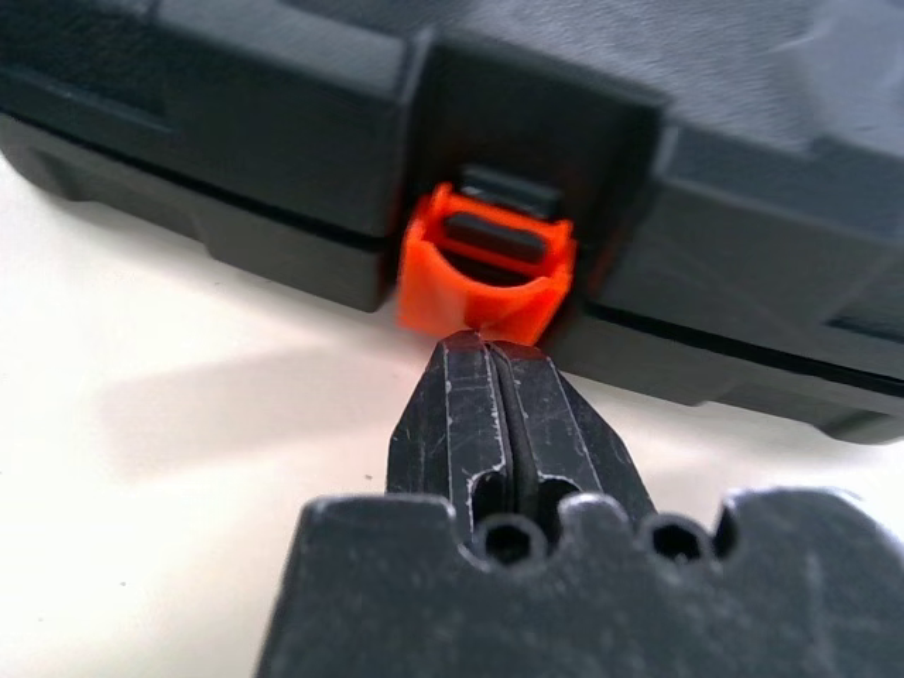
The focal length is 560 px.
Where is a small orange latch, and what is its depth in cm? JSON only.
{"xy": [488, 269], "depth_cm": 9.3}
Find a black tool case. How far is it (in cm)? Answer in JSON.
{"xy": [716, 141], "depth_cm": 7.4}
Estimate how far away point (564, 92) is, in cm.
7.5
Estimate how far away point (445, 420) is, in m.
0.068
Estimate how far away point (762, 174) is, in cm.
7.4
